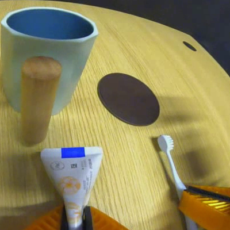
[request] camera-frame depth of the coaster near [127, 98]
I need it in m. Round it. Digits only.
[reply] 0.26
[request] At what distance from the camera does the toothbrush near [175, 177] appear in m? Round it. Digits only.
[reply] 0.21
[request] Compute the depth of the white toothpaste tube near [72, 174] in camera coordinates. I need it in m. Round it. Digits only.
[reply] 0.13
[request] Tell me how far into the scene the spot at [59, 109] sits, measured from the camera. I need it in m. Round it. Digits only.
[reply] 0.20
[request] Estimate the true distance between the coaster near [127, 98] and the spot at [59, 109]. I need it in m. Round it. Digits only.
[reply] 0.11
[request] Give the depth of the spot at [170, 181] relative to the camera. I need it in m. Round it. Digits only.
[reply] 0.21
